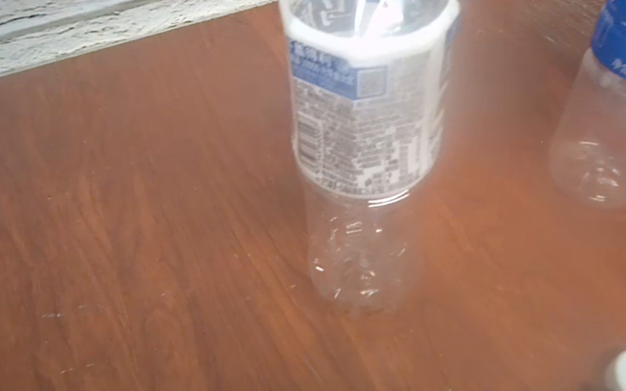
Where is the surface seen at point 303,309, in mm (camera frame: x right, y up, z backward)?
(-3, -61, -279)

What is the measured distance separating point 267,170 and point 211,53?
0.165 meters

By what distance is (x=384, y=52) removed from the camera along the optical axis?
0.466 ft

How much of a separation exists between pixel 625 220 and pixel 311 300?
0.692 feet

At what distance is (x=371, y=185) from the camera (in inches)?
7.23

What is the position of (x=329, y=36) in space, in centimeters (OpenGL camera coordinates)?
(0.6, 4.7, -14.4)

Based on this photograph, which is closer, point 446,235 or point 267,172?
point 446,235

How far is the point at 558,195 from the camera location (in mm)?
309

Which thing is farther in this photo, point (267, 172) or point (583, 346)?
point (267, 172)

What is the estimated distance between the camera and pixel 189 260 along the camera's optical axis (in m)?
0.310

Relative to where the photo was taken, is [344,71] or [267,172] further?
[267,172]

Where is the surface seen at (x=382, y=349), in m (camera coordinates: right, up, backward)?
(0.039, -0.077, -0.259)

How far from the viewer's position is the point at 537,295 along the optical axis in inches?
10.51

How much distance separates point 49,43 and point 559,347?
517mm

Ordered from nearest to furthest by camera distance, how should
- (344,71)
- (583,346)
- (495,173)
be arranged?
(344,71) < (583,346) < (495,173)

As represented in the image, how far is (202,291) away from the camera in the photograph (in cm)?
29.6

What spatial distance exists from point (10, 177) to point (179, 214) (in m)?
0.142

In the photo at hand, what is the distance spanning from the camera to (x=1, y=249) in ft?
1.090

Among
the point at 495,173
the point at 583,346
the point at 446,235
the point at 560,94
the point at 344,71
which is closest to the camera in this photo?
the point at 344,71

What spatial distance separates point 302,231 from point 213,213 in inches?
2.53

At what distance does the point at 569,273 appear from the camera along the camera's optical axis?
0.272 meters

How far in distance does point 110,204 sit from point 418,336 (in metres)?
0.227

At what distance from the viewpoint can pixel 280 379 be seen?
0.257 metres
